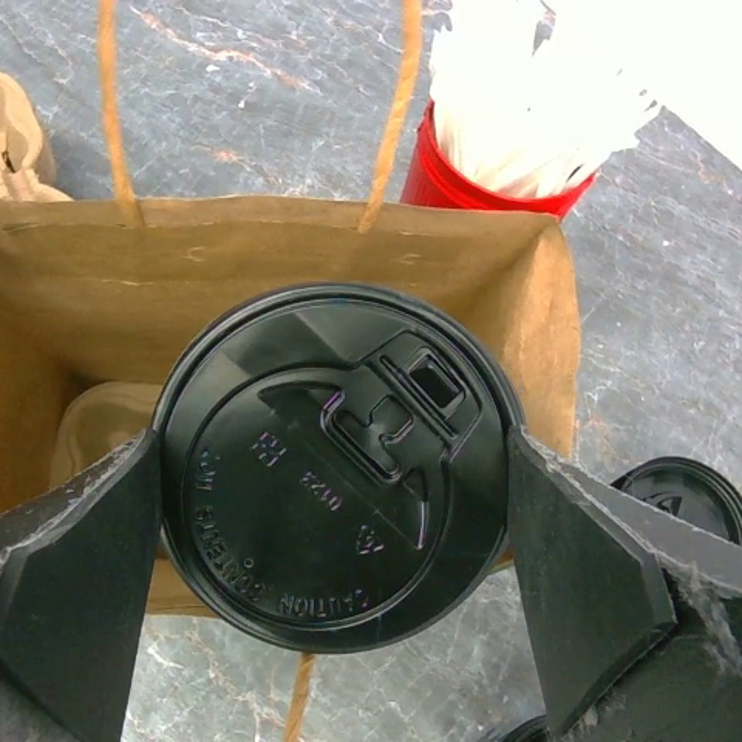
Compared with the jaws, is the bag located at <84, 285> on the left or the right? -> left
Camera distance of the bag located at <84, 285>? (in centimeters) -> 24.6
